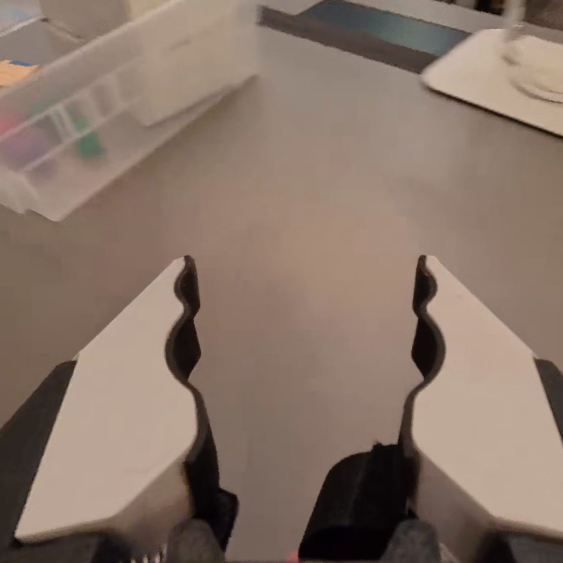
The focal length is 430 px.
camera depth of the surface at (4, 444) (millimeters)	73
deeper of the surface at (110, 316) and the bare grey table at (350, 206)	bare grey table at (350, 206)
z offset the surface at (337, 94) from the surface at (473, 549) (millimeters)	379
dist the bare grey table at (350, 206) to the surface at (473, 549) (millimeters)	294
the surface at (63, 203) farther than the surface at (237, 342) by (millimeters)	77
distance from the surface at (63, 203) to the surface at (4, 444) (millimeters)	310
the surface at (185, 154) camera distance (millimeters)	394
